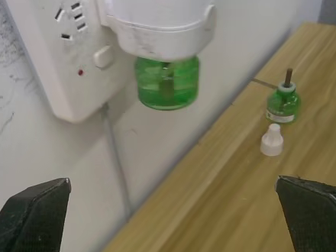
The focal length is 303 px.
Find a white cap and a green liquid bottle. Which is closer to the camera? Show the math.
White cap: at (272, 140), depth ≈ 38.0 cm
Green liquid bottle: at (166, 82), depth ≈ 18.6 cm
Compare the depths: 18.6 < 38.0
Closer to the camera: green liquid bottle
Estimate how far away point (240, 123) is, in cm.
43.9
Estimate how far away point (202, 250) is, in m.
0.332
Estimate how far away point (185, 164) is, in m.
0.411
